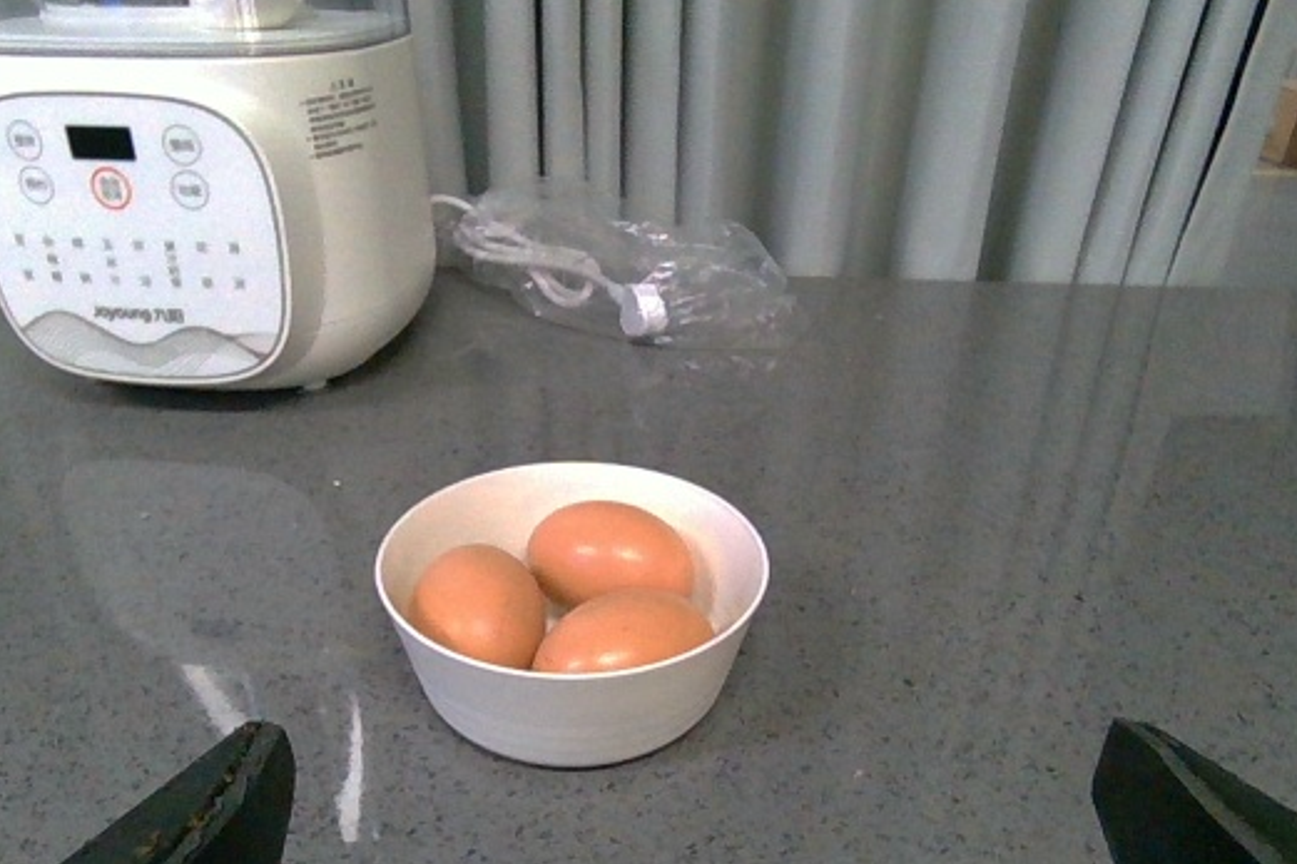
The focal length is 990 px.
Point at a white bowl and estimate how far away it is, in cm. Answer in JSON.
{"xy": [568, 720], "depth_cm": 26.8}
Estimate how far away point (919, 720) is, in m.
0.310
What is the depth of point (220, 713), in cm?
31.1
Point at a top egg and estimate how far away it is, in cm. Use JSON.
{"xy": [601, 546], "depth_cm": 32.5}
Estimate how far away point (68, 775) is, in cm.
28.7
